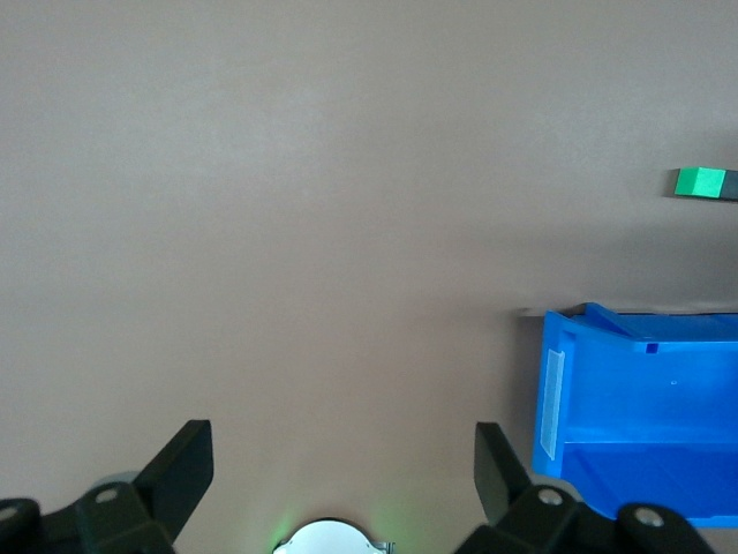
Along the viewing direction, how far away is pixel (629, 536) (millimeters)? around 93mm
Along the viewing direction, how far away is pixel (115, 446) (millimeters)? around 705mm
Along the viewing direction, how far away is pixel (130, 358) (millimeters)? around 671mm
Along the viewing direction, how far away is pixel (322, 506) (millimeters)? around 721mm
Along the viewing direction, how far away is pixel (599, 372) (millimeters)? around 654mm
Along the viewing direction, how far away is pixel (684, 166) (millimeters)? around 589mm
